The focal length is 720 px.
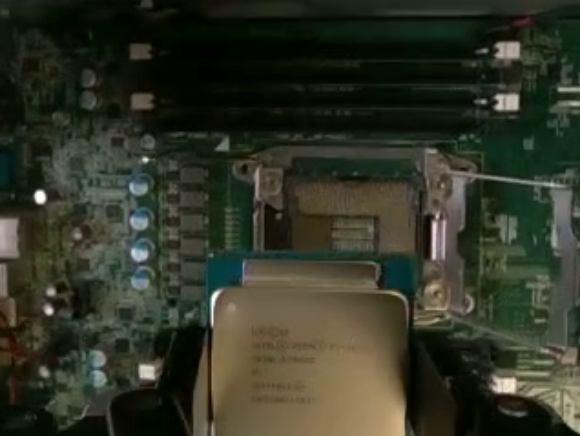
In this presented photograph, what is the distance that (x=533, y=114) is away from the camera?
301mm

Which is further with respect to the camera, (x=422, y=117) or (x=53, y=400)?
(x=53, y=400)

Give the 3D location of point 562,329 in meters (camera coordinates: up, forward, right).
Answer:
(-0.047, 0.315, 0.115)

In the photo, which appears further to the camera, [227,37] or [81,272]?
[81,272]

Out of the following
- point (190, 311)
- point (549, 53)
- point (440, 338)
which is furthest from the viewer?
point (190, 311)

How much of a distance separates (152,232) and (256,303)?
18.6cm

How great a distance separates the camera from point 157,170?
0.31 meters

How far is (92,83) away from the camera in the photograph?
0.30 metres

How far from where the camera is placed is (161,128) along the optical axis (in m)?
0.31

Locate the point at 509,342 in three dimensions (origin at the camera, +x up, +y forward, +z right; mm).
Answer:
(-52, 317, 94)

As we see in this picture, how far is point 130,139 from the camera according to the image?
31.3cm

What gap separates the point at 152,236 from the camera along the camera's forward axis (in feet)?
1.04

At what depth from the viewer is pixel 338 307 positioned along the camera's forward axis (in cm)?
14.0

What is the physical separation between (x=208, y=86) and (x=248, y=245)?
71mm

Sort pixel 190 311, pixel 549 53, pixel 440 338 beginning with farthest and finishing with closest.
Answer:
pixel 190 311
pixel 549 53
pixel 440 338

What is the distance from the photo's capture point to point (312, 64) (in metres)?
0.30

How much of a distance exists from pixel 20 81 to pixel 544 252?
240 millimetres

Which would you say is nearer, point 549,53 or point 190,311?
point 549,53

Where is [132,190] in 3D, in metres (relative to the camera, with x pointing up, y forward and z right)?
(0.012, 0.309, -0.069)

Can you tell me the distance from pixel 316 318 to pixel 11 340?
0.23 m

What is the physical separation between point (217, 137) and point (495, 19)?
0.12 m

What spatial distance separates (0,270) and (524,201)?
222 mm

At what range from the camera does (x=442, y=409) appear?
122mm
